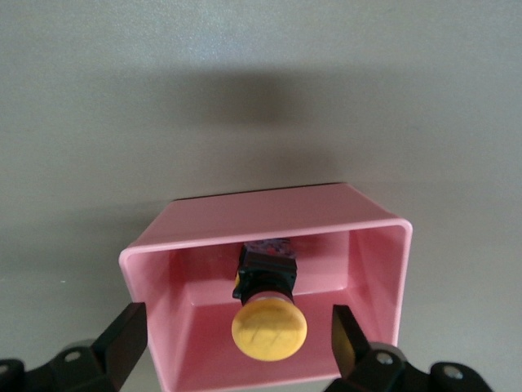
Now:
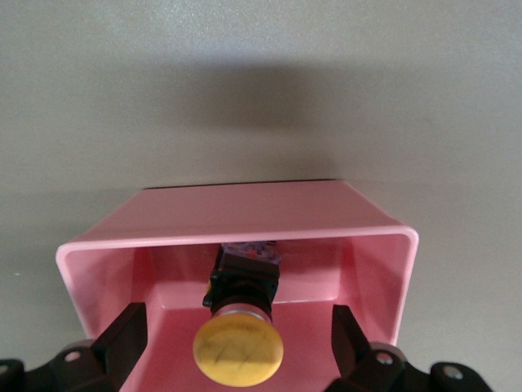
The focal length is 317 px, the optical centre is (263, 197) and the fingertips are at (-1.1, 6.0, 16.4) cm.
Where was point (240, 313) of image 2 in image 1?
[269, 298]
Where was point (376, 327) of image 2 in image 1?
[381, 310]
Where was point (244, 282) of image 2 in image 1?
[268, 275]
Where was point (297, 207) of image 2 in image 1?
[309, 208]
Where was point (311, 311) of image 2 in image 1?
[325, 300]
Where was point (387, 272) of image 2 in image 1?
[387, 262]
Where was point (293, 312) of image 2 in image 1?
[310, 301]
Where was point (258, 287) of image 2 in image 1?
[280, 278]
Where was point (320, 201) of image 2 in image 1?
[328, 202]
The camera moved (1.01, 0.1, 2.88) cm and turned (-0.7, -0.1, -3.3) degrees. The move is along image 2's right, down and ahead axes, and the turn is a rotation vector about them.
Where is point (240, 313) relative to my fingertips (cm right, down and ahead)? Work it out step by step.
In image 1: (269, 298)
Lens distortion: small
Corrected for the turn = (269, 298) rotated by (0.7, 0.1, 3.3) degrees = (264, 294)
Shift in x = 264 - 240 = 24 px
Pixels from centre = 264 - 263 = 1 px
Depth = (focal length * move right - pixels from centre * move ahead) / shift = (317 * 1.01 - 1 * 2.88) / 24 = (320.17 - 2.88) / 24 = 317.29 / 24 = 13.2 cm
Right of the camera = (x - centre x) * depth / focal length = (240 - 263) * 13.2 / 317 = -1.0 cm
Down from the camera = (y - centre y) * depth / focal length = (313 - 197) * 13.2 / 317 = 4.8 cm
From the fingertips = (right, down, depth) - fingertips = (-1.0, 4.8, 13.2) - (-1.1, 6.0, 16.4) = (0.1, -1.2, -3.2) cm
Between the fingers? maybe
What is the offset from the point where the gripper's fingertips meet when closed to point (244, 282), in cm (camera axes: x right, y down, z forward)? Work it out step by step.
In image 1: (268, 275)
Lens distortion: small
Corrected for the turn = (268, 275) rotated by (0.7, 0.1, 3.3) degrees = (264, 271)
Shift in x = 264 - 244 = 20 px
Pixels from centre = 264 - 263 = 1 px
Depth = (focal length * move right - pixels from centre * move ahead) / shift = (317 * 1.01 - 1 * 2.88) / 20 = (320.17 - 2.88) / 20 = 317.29 / 20 = 15.9 cm
Right of the camera = (x - centre x) * depth / focal length = (244 - 263) * 15.9 / 317 = -1.0 cm
Down from the camera = (y - centre y) * depth / focal length = (282 - 197) * 15.9 / 317 = 4.3 cm
From the fingertips = (right, down, depth) - fingertips = (-1.0, 4.3, 15.9) - (-1.1, 6.0, 16.4) = (0.1, -1.7, -0.5) cm
Between the fingers? maybe
